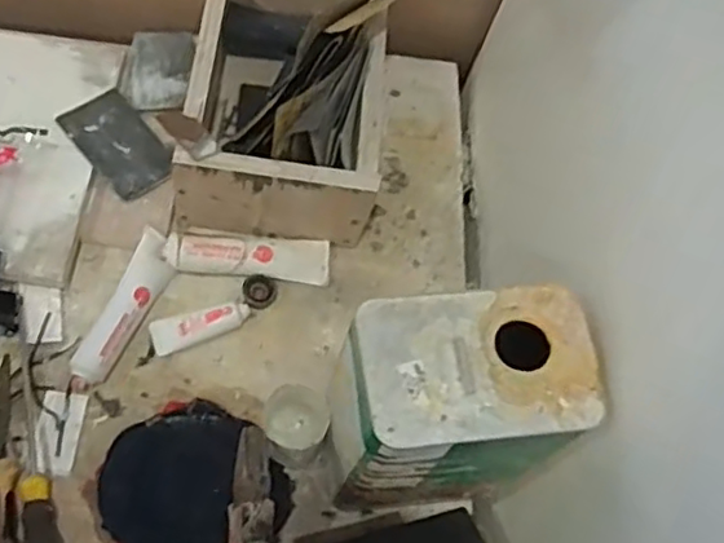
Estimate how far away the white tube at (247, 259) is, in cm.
76.3
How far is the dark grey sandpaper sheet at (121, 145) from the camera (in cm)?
79.4
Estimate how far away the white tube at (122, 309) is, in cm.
73.2
